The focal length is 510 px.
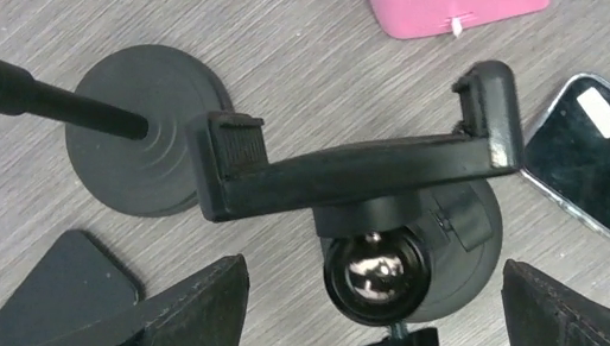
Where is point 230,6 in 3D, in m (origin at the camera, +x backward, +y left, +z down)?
(-0.358, 0.047, -0.110)

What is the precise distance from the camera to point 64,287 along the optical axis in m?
0.363

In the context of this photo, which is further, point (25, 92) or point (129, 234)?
point (129, 234)

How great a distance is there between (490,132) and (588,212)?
0.227m

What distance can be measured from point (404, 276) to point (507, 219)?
0.693 feet

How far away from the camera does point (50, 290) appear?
36.5cm

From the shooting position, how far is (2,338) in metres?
0.372

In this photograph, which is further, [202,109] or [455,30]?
[202,109]

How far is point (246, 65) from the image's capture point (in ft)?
1.157

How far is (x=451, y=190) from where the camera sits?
172 mm

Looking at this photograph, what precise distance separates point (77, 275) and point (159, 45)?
0.160 m

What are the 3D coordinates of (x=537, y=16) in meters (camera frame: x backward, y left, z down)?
(-0.310, -0.146, -0.099)

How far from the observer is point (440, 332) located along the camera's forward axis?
310 mm

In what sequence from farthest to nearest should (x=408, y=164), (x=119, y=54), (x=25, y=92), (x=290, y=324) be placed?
(x=119, y=54)
(x=290, y=324)
(x=25, y=92)
(x=408, y=164)

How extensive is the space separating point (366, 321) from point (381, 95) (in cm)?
22.6

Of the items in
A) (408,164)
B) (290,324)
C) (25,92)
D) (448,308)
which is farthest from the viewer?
(290,324)

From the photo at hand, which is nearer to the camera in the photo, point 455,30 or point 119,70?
point 455,30

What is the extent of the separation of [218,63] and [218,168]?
253mm

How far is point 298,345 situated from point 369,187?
0.816 feet

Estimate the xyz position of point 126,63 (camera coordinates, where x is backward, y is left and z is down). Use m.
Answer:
(-0.354, 0.112, -0.069)

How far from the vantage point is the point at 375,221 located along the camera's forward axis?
11.3 centimetres

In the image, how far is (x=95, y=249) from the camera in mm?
358

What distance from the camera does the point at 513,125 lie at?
103 millimetres
